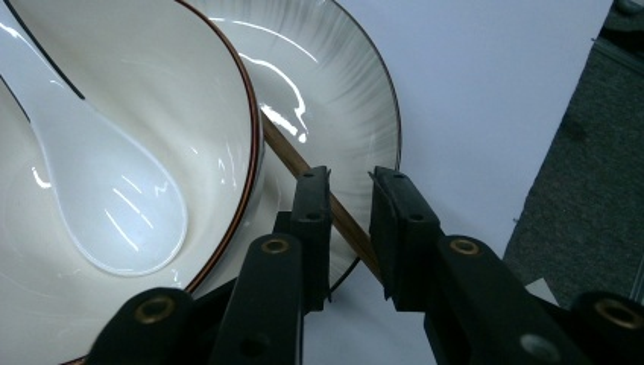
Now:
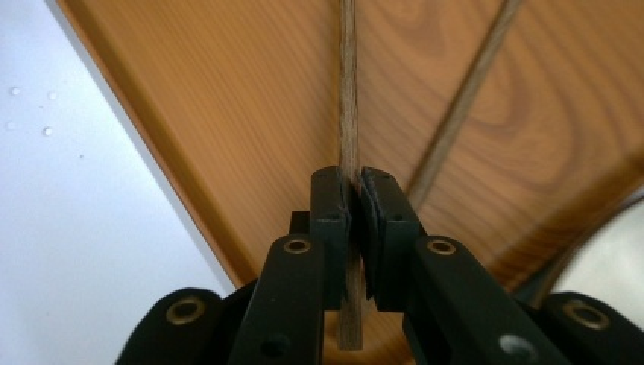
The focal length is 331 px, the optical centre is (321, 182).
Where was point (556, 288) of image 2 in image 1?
on the gripper
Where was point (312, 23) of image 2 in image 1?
out of view
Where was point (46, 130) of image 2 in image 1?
out of view
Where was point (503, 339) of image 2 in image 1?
on the gripper
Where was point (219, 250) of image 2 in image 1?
out of view
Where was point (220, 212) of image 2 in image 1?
out of view
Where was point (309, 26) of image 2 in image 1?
out of view
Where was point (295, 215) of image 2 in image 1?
on the gripper
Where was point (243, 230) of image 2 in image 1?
out of view
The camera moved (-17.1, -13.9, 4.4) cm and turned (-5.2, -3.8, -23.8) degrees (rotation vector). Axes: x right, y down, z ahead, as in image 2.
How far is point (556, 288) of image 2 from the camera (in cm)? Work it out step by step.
In image 1: it moves with the camera, so can't triangulate
Depth by eye ≈ 9.8 cm
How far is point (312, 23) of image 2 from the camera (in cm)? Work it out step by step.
In image 1: out of view, so can't triangulate
Depth by eye ≈ 14.1 cm
